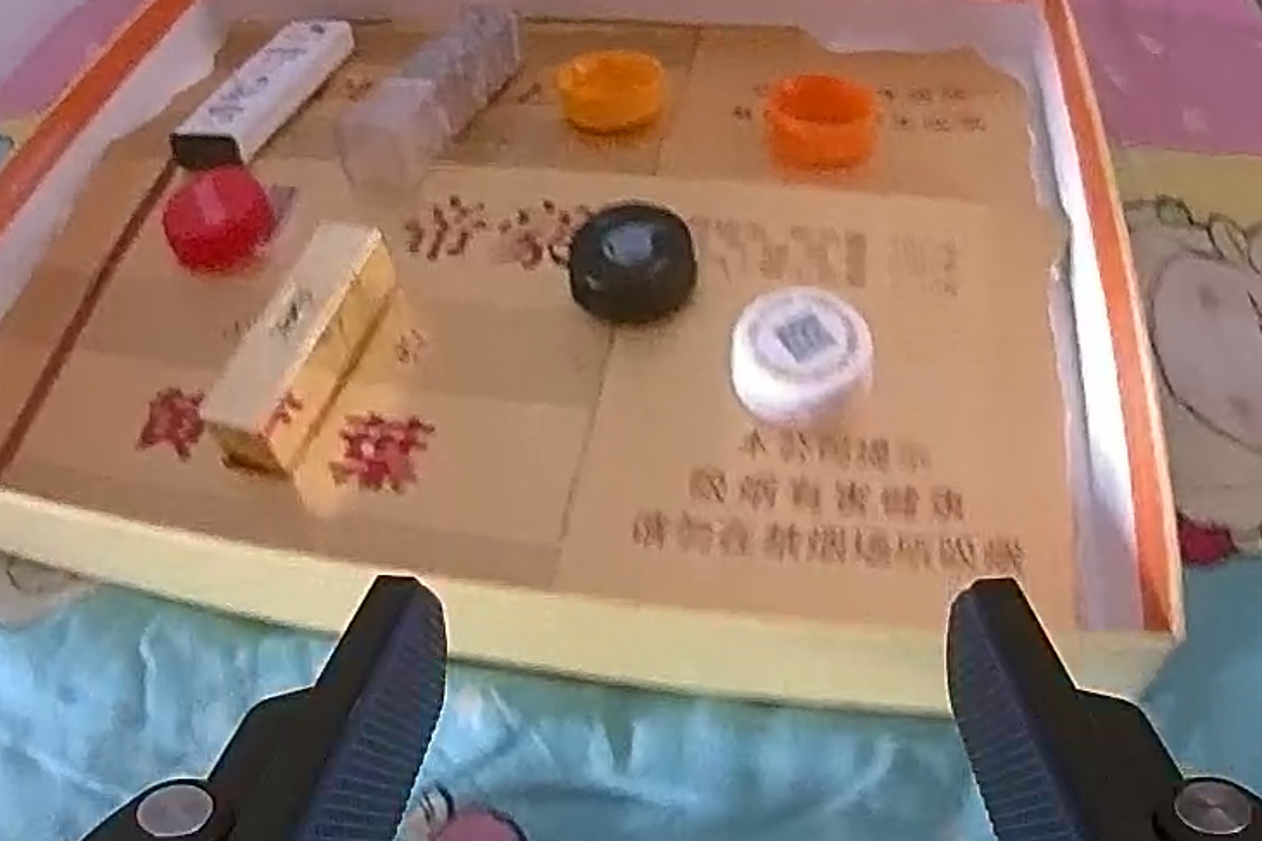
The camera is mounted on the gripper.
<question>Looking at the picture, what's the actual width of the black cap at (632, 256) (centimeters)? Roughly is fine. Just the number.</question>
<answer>3</answer>
